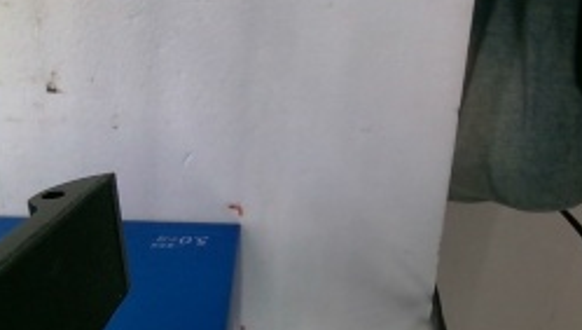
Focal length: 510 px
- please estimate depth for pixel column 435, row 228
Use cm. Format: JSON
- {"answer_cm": 35.6}
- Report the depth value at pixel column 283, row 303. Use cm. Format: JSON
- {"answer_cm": 37.0}
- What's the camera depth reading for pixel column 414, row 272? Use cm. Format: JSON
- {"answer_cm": 36.6}
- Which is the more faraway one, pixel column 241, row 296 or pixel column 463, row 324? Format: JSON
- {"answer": "pixel column 463, row 324"}
